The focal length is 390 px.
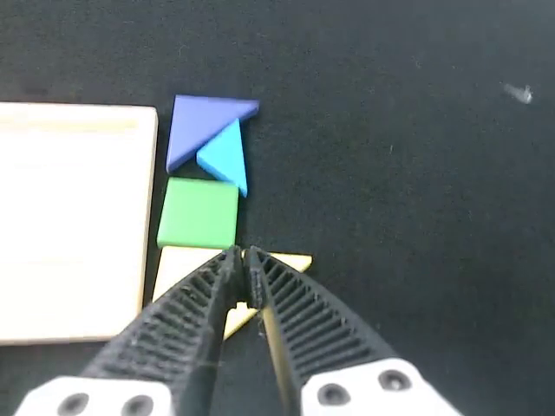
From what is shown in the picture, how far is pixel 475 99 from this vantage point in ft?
0.878

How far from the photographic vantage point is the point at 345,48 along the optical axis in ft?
0.909

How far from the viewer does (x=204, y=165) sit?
21.2 cm

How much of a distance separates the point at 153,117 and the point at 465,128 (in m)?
0.193

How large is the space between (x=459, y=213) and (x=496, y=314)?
0.055 metres

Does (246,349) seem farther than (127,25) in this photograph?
No

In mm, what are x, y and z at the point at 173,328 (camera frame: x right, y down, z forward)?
(-23, 29, 91)

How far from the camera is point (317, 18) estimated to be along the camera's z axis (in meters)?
0.290

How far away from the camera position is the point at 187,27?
26.8cm

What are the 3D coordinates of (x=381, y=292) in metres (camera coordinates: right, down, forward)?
(0.053, 0.044, 0.190)

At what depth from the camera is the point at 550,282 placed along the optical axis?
0.672 feet

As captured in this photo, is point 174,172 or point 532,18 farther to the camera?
point 532,18

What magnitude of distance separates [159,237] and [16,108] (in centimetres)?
11.4

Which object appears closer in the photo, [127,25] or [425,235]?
[425,235]

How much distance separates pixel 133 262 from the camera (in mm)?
180

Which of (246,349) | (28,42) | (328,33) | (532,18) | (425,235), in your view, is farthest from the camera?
(532,18)

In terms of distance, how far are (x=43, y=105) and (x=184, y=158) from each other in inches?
3.33

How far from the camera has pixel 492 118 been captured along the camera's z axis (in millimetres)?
261

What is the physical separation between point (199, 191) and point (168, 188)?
0.052 ft

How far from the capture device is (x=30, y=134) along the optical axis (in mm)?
209

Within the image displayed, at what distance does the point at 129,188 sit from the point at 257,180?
65 millimetres

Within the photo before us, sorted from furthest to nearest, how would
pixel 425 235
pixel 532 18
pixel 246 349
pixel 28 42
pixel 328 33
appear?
pixel 532 18 → pixel 328 33 → pixel 28 42 → pixel 425 235 → pixel 246 349

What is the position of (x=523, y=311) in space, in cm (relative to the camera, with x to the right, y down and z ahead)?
(12.4, 5.4, 19.5)
